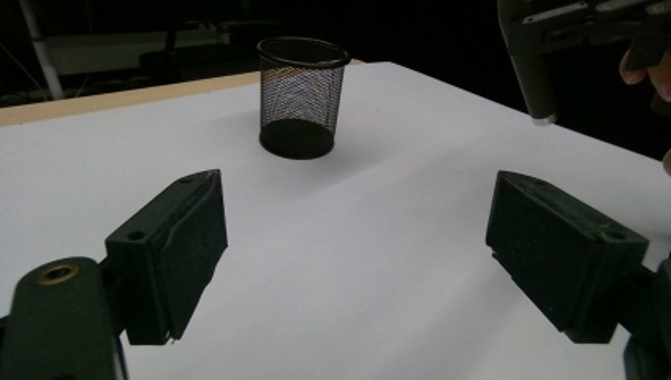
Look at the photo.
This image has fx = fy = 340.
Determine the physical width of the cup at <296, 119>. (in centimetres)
About 7.5 cm.

